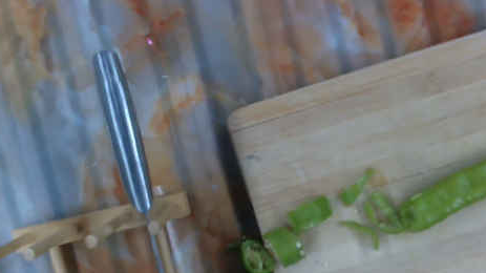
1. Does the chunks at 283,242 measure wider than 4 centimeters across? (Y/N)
N.
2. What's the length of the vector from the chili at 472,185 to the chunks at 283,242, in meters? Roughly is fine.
0.16
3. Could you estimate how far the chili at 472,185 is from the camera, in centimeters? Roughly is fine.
38
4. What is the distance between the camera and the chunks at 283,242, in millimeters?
395
